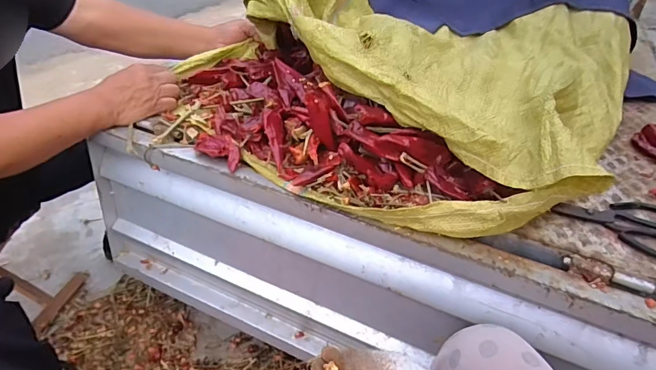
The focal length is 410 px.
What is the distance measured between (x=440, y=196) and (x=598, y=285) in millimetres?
187

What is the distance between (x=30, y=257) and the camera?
1.159 m

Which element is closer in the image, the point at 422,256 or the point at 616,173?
the point at 422,256

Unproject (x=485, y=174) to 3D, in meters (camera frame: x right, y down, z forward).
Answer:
(0.179, -0.013, 0.452)

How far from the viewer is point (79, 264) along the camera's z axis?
112.1 centimetres

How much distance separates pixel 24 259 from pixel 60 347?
37.4cm

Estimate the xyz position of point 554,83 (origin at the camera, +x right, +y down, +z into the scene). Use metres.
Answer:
(0.266, -0.119, 0.464)

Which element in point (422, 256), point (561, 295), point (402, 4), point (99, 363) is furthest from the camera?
point (99, 363)

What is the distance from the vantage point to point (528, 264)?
0.439m

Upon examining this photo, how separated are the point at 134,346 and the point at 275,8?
763mm

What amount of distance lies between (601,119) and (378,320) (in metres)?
0.400

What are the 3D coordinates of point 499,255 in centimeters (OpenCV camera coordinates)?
(19.2, 7.8, 45.1)

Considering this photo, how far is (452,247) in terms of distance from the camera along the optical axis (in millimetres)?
459

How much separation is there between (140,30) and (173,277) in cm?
44.2

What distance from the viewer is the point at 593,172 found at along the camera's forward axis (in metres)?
0.371

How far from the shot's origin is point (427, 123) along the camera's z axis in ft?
1.570

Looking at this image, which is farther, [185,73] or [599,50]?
[185,73]

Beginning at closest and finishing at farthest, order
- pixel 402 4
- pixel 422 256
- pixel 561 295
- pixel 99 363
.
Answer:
1. pixel 561 295
2. pixel 422 256
3. pixel 402 4
4. pixel 99 363

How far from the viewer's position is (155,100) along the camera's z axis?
63.2 centimetres

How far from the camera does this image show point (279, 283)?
629mm

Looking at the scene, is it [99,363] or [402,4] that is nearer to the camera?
[402,4]

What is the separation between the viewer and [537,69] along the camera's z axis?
497 mm

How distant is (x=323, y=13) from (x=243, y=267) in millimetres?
411
